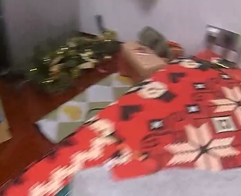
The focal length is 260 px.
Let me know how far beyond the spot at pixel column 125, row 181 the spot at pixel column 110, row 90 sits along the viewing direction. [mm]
It's 1015 mm farther away.
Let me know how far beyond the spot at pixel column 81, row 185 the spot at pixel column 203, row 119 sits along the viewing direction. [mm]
It's 108 mm farther away.
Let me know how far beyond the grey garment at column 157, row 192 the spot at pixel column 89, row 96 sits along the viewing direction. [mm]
It's 989 mm farther away.
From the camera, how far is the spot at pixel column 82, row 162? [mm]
Close to 295 mm.
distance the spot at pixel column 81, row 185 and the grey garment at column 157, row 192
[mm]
About 80 mm, straight-line.
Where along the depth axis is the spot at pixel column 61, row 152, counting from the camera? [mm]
Around 309 mm.
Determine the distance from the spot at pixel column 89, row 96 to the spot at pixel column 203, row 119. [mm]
Looks like 929 mm.
